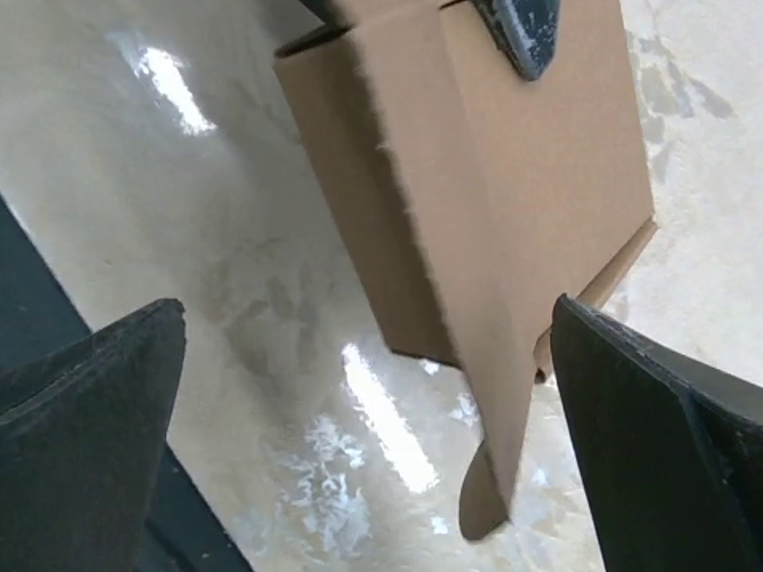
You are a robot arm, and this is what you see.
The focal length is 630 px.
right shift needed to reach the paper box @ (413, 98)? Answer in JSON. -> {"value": true}
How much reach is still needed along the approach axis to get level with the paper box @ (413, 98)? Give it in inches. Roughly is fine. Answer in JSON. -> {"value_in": 1}
